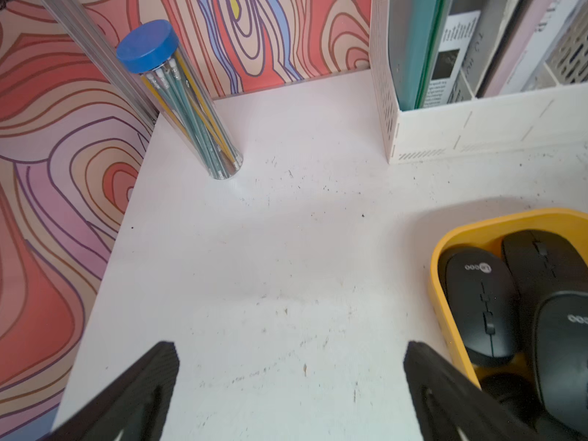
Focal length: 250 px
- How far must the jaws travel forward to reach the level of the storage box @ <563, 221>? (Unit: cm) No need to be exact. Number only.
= 14
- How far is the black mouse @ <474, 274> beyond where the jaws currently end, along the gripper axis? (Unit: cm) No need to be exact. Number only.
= 12
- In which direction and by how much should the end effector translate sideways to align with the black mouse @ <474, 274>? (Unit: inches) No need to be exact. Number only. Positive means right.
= +7
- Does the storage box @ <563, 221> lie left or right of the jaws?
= right
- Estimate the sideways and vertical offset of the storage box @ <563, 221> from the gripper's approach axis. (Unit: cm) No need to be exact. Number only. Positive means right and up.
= [+26, -2]
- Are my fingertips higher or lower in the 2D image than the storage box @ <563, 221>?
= lower
